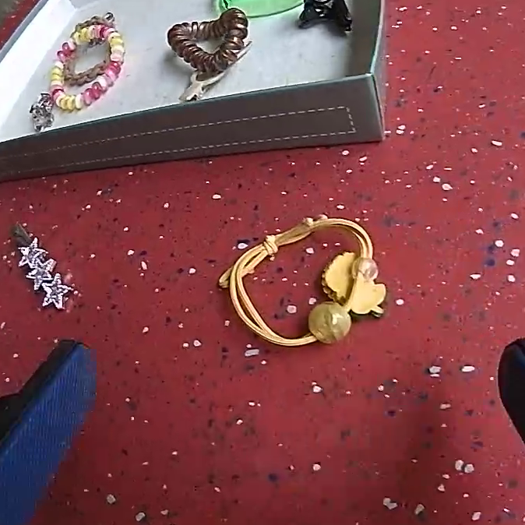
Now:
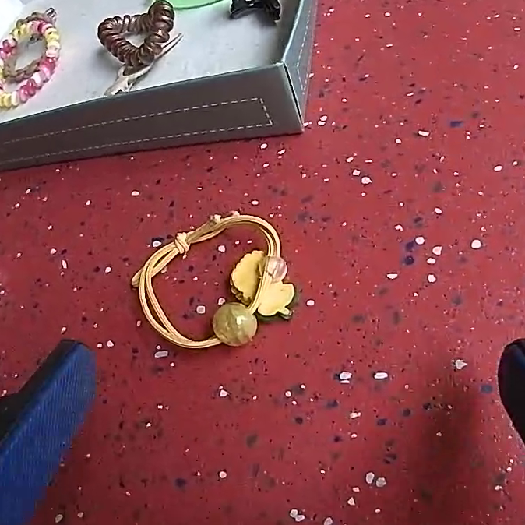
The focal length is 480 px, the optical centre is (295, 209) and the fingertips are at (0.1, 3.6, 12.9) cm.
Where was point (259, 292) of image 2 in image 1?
[353, 291]
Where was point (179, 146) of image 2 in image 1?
[259, 151]
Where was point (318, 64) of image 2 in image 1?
[392, 75]
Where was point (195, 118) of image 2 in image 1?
[277, 124]
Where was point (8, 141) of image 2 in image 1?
[76, 144]
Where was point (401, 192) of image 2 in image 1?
[480, 198]
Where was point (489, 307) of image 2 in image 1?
out of view
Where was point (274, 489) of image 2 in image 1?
[368, 479]
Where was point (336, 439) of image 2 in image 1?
[427, 430]
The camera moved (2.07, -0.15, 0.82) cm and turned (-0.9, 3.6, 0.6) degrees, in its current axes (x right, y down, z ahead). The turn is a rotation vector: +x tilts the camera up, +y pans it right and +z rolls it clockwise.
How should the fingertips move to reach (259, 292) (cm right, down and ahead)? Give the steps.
Same point in image 1: (353, 291)
Lens distortion: small
With the camera's turn undone = (353, 291) rotated by (0.9, -3.6, -0.6) degrees = (323, 282)
Shift in x = 323 - 259 = 64 px
Pixels from centre = 323 - 295 = 28 px
Depth = (focal length * move right - pixels from centre * move ahead) / shift = (480 * 2.07 - 28 * 0.82) / 64 = (993.6 - 22.96) / 64 = 970.64 / 64 = 15.2 cm
Right of the camera = (x - centre x) * depth / focal length = (259 - 295) * 15.2 / 480 = -1.1 cm
Down from the camera = (y - centre y) * depth / focal length = (292 - 209) * 15.2 / 480 = 2.6 cm
Offset = (right, down, depth) - fingertips = (-1.1, 2.6, 15.2) - (0.1, 3.6, 12.9) = (-1.2, -1.0, 2.3) cm
Between the fingers? no
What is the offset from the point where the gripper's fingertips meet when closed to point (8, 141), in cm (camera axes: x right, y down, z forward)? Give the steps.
Same point in image 1: (76, 144)
Lens distortion: too large to triangulate
Depth by eye: about 20.4 cm
Right of the camera: about -14.1 cm
Down from the camera: about -3.3 cm
Offset = (right, down, depth) - fingertips = (-14.1, -3.3, 20.4) - (0.1, 3.6, 12.9) = (-14.2, -6.9, 7.5) cm
Between the fingers? no
